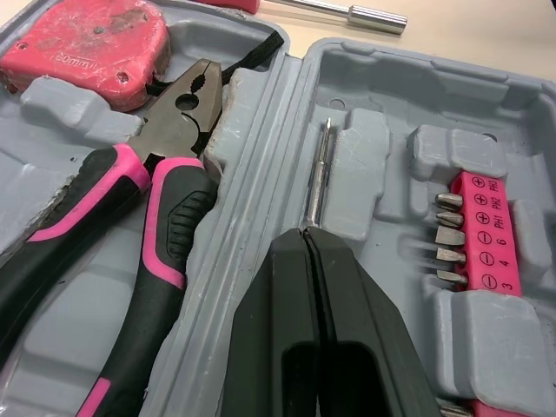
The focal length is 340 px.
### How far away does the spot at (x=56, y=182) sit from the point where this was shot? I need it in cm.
11.8 centimetres

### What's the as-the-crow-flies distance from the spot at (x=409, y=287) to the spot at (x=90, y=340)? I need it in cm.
9.8 centimetres

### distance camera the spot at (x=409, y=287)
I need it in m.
0.110 metres

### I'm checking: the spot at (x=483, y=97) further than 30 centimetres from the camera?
no

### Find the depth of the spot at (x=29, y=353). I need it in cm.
9.6 centimetres

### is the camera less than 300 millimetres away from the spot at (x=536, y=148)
yes

